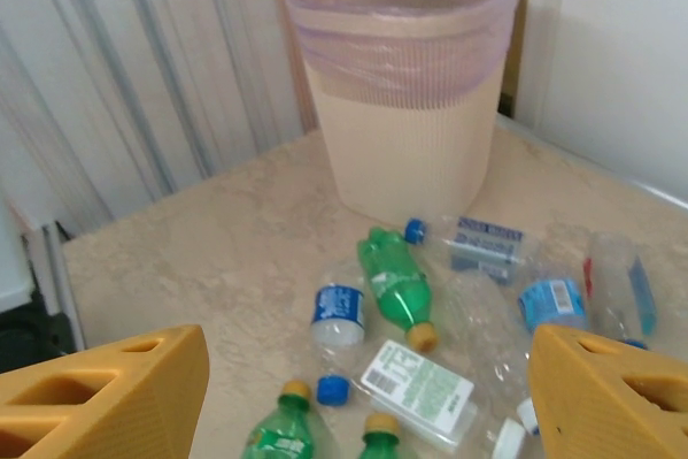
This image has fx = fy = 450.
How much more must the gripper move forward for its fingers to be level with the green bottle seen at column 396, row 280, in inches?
Estimated 12.6 in.

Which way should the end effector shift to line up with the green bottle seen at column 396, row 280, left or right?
For the green bottle seen at column 396, row 280, it's right.

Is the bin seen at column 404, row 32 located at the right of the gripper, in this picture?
Yes.

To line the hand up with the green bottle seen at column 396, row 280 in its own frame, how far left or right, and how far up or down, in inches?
You'd move 1.2 in to the right and 9.5 in down.

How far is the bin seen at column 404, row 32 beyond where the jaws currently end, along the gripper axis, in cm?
The bin seen at column 404, row 32: 38.5 cm.

